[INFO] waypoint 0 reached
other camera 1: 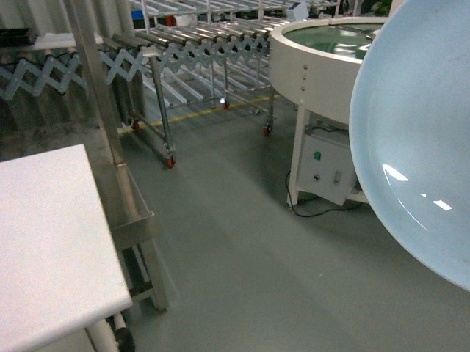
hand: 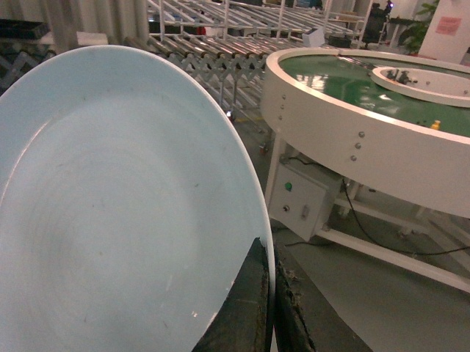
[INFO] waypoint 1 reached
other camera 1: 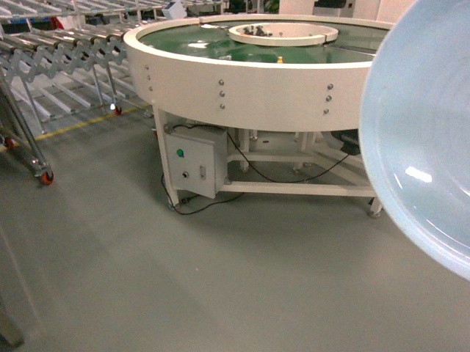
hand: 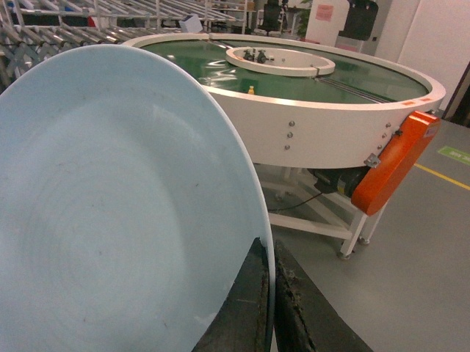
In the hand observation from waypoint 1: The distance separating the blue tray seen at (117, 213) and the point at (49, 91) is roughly 3 inches.
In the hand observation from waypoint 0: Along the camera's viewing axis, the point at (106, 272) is 5 inches out.
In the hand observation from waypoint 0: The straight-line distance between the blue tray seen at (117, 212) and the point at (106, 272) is 1 inch.
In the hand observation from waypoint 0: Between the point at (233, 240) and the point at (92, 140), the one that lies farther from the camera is the point at (92, 140).
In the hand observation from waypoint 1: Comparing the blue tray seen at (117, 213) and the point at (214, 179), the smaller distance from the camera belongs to the point at (214, 179).
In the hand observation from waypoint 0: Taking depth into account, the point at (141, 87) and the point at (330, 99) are 41 inches apart.
